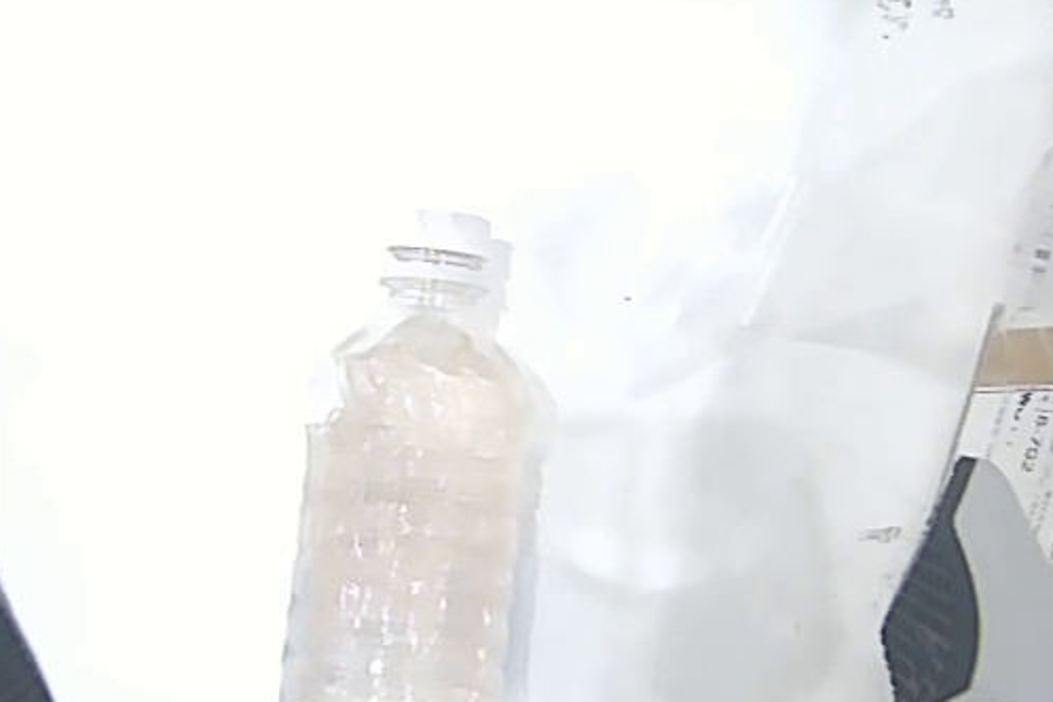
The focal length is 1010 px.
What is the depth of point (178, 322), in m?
0.33
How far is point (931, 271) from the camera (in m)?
0.31
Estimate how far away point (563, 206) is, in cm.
32.1
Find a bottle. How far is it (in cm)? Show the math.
Position in the image: (421, 451)
Opposite edges: (301, 520), (522, 546)
Size in pixels = √((522 - 301)² + (546 - 520)²) = 223 px
Real size ≈ 5.6 cm
Depth = focal length × real size / size in pixels = 1010 × 5.6 / 223 = 25.4 cm
